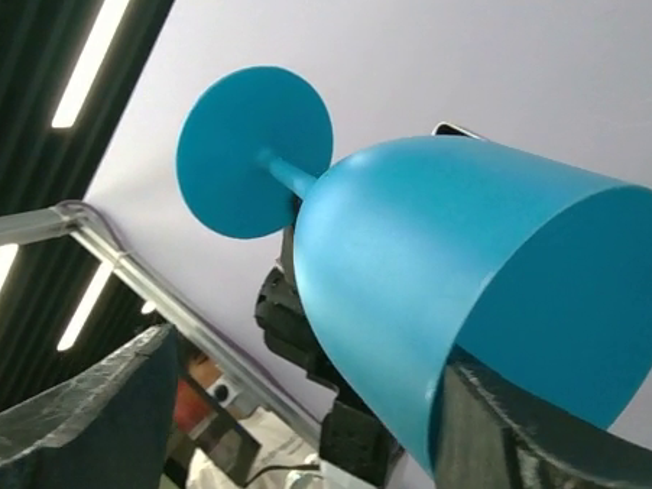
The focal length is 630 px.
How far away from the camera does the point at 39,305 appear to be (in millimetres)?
3368

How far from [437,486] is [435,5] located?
664 millimetres

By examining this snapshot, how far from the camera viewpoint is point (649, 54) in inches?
24.85

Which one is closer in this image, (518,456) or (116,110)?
(518,456)

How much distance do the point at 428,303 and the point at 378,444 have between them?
0.34 meters

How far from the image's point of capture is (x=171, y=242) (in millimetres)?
876

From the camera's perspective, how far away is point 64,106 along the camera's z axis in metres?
2.42

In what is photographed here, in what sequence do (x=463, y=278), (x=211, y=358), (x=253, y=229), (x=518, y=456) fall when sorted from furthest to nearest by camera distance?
(x=211, y=358)
(x=253, y=229)
(x=463, y=278)
(x=518, y=456)

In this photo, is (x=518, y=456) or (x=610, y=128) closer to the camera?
(x=518, y=456)

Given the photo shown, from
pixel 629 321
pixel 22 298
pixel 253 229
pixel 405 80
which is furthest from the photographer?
pixel 22 298

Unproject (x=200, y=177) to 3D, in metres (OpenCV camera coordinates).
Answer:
(-0.050, -0.026, 0.247)

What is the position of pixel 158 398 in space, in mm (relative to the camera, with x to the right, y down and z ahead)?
(-31, 28, 113)

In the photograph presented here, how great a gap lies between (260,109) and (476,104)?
495 millimetres

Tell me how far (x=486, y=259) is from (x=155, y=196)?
792 mm

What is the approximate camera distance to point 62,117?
2438 millimetres

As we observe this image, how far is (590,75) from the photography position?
654 millimetres

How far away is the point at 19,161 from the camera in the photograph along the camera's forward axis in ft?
7.89

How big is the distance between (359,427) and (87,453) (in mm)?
388

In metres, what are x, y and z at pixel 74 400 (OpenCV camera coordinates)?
(-0.039, 0.024, 0.094)

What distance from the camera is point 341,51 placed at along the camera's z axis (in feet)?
2.42

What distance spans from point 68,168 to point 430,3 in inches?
91.25

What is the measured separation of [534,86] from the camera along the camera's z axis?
0.67 meters

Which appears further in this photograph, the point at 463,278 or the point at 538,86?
the point at 538,86
